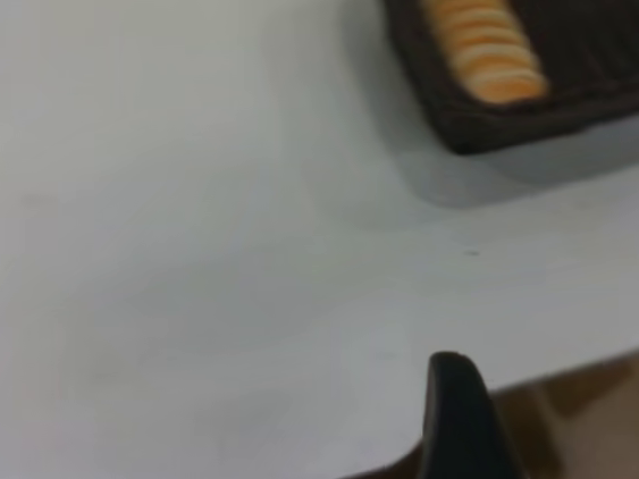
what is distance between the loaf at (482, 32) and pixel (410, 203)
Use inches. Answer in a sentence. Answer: They're about 4.8 inches apart.
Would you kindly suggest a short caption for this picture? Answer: Bread in a dark basket on a white table
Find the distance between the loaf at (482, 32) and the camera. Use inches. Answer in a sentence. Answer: The camera is 18.1 inches from the loaf at (482, 32).
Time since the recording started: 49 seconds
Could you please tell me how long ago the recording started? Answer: The recording started 49 seconds ago.
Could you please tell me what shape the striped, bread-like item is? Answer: It is elongated with a rounded end.
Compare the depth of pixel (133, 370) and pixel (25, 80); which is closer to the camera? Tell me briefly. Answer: Pixel (133, 370).
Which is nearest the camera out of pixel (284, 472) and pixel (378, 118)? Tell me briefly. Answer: Looks like pixel (284, 472).
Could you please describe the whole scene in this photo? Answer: A blurry view looks down on a mostly bare, pale surface. A dark container at the top right holds a golden-brown item with lighter stripes that looks like bread. A dark gripper finger pokes in at the bottom, near the edge of the surface, with a brown area beyond it.
